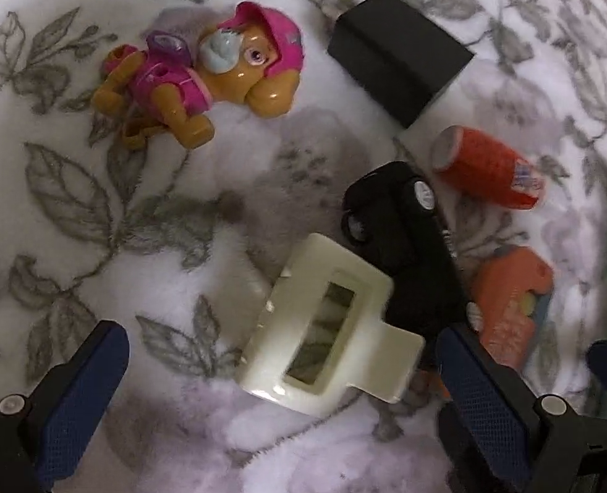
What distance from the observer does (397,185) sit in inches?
4.79

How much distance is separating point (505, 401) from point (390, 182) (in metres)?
0.078

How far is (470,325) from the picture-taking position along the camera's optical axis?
115 mm

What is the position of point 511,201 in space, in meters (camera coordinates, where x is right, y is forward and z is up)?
(0.093, 0.150, 0.018)

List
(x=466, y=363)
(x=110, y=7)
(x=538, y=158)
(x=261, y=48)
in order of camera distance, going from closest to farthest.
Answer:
1. (x=466, y=363)
2. (x=261, y=48)
3. (x=110, y=7)
4. (x=538, y=158)

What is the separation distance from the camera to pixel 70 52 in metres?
0.133

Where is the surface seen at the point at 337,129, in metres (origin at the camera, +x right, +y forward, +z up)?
(0.014, 0.151, 0.048)

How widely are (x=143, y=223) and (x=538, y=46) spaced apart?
0.830 ft

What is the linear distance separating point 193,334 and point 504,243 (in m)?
0.140

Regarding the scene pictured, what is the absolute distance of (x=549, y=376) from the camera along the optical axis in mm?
156

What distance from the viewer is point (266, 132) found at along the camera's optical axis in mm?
145

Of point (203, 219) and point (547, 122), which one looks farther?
point (547, 122)

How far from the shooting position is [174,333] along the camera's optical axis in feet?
0.418

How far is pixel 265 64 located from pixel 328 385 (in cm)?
10.8

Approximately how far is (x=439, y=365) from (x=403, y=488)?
0.070 m

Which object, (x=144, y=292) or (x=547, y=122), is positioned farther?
(x=547, y=122)

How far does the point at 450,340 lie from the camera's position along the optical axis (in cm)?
10.5

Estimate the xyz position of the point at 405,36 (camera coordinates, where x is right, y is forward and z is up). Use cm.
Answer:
(4.3, 13.3, 8.4)

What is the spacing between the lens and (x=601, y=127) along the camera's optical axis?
189 mm

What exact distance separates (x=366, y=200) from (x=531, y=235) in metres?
0.096

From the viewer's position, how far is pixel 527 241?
0.162 meters

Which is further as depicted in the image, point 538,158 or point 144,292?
point 538,158

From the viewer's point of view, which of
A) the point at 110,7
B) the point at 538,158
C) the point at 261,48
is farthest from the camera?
the point at 538,158
